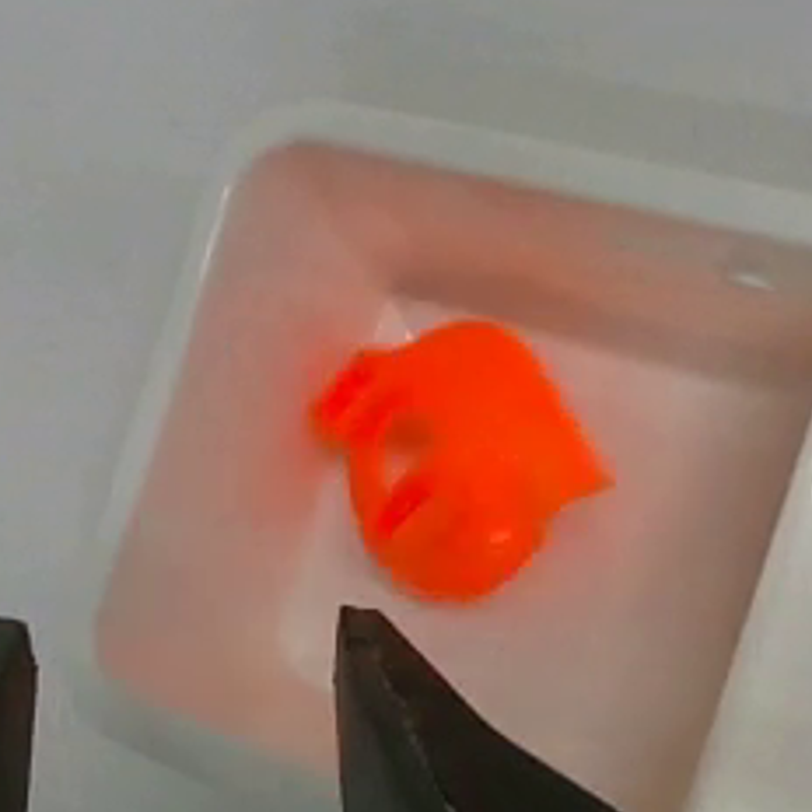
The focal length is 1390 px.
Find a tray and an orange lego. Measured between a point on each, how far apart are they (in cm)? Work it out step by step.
Tray: pixel (162, 460), depth ~ 20.6 cm
Orange lego: pixel (467, 460), depth ~ 23.4 cm
Offset in the image plane ~ 5.0 cm
Depth offset = 23.4 - 20.6 = 2.8 cm
Straight-line distance = sqrt(offset in the image plane**2 + depth offset**2) = sqrt(5.0**2 + 2.8**2) = 5.7 cm
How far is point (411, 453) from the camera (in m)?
0.241
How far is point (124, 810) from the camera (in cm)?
26.8
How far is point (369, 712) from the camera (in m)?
0.112
